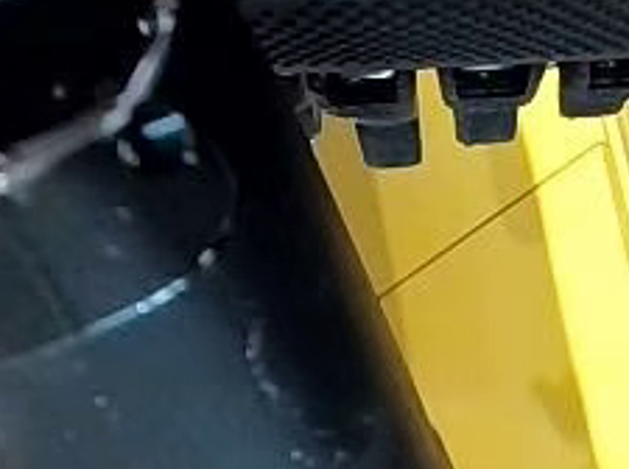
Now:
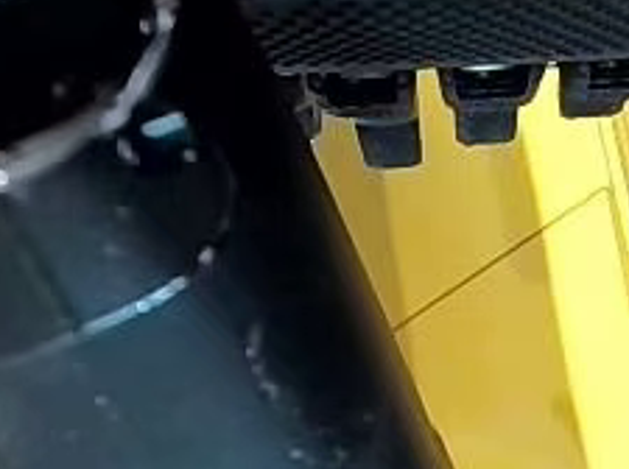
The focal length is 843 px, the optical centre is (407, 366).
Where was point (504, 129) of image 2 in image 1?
on the gripper
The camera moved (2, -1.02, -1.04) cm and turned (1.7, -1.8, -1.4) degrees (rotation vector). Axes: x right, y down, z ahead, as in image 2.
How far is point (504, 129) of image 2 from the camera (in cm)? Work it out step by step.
Match in image 1: it moves with the camera, so can't triangulate
Depth: about 14.1 cm
